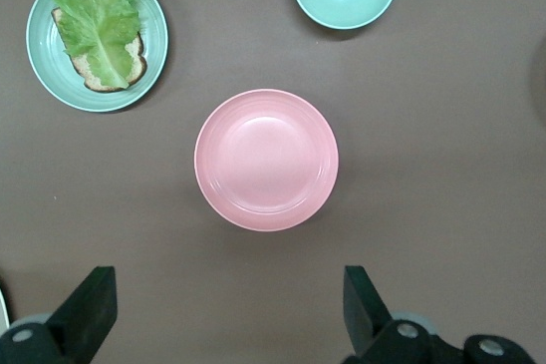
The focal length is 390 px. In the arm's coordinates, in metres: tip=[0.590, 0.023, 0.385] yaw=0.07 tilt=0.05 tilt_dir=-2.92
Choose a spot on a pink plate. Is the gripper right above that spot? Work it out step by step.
Pink plate: pixel (267, 160)
Going straight down, the gripper lands at: (261, 146)
Error right in the picture ≈ 0.008 m
Error up in the picture ≈ -0.020 m
Picture right, in the arm's axes = (cos(yaw), sin(yaw)) = (cos(0.07), sin(0.07)) = (0.998, 0.070)
Picture up, in the arm's axes = (-sin(yaw), cos(yaw)) = (-0.070, 0.998)
Move = error right · picture right + error up · picture up = 0.008 · (0.998, 0.070) + (-0.020) · (-0.070, 0.998) = (0.009, -0.019) m
Goal = tip + move = (0.590, 0.023) + (0.009, -0.019) = (0.599, 0.004) m
Distance to move = √(0.009² + (-0.019)²) = 0.021 m
Lined up (within 0.02 m)? 0.021 ≥ 0.02, so no
